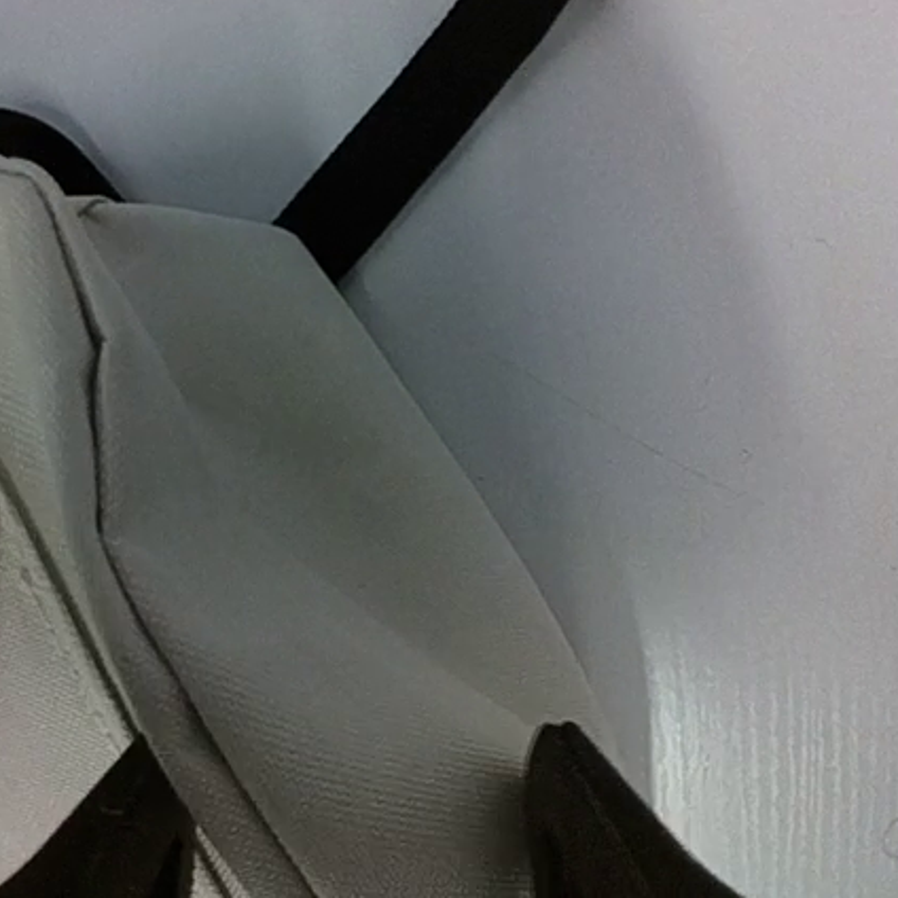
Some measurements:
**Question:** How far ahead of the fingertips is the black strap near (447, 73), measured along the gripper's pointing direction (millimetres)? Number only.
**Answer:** 120

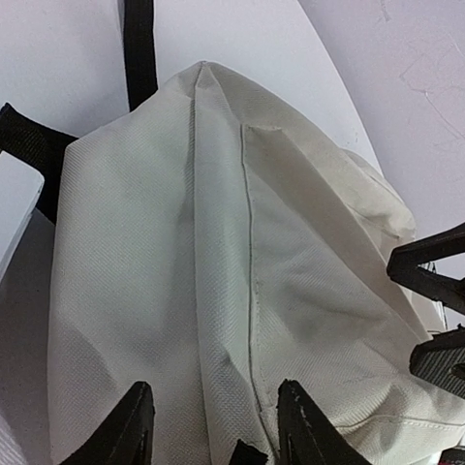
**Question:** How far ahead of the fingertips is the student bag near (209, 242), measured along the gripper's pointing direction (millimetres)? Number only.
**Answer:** 41

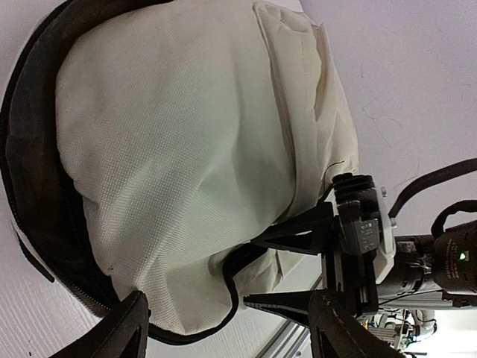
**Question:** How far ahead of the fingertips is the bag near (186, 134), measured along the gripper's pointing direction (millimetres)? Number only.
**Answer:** 67

